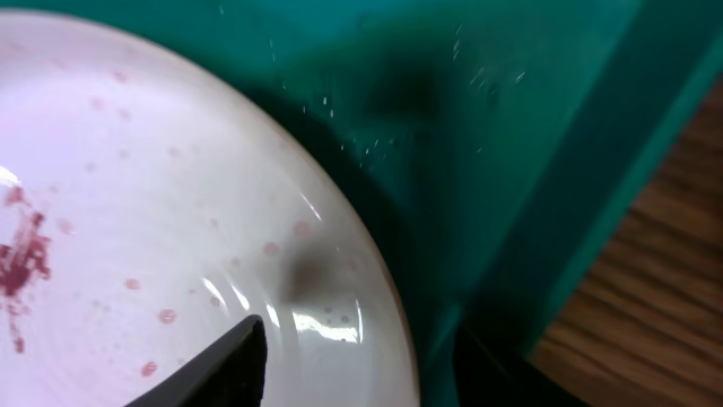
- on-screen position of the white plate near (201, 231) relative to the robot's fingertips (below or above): Above
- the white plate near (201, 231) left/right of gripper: Left
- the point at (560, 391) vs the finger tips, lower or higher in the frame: Lower
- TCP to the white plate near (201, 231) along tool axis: 20 mm
